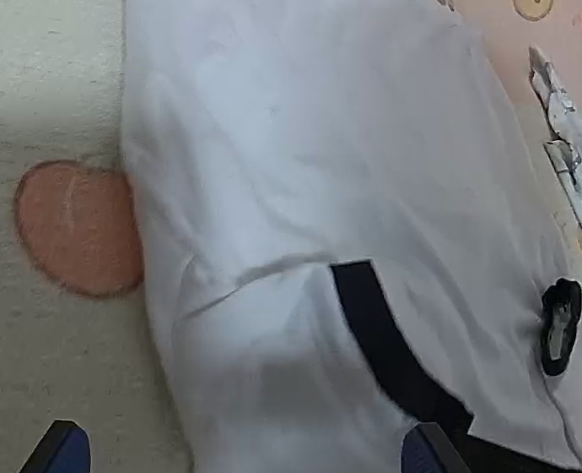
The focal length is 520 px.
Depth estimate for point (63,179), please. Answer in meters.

0.179 m.

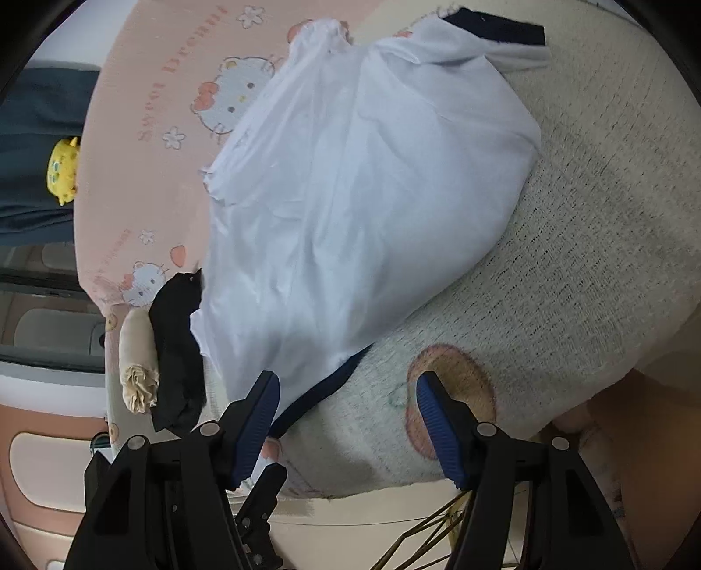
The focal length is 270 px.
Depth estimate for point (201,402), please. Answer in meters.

0.387 m.

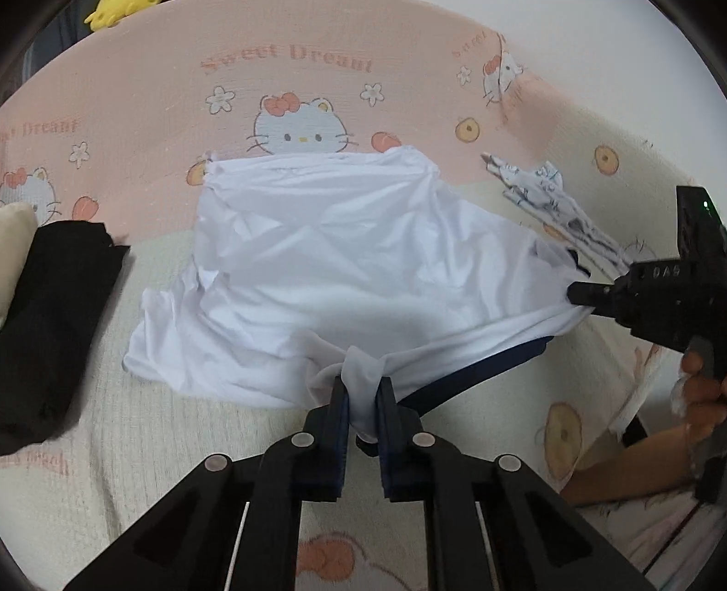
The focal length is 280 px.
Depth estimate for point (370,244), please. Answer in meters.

0.269 m.

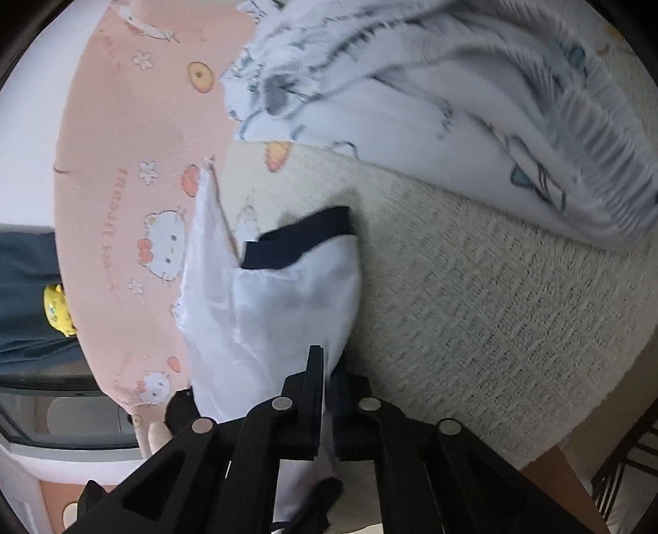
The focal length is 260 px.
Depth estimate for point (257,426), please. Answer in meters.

0.066 m.

